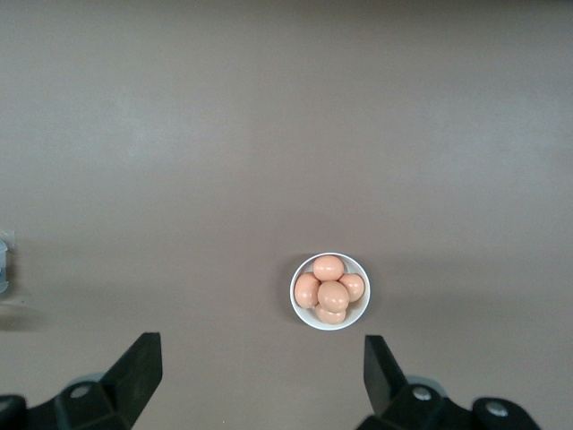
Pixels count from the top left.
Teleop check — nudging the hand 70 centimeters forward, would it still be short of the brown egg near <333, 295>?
no

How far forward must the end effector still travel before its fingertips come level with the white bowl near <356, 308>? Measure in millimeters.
~353 millimeters

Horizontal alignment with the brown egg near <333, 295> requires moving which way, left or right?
right

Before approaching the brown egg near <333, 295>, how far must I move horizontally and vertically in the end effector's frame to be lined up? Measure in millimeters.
right by 78 millimeters / down by 91 millimeters

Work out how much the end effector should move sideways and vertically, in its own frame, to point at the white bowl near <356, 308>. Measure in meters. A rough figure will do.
right by 0.12 meters / down by 0.12 meters

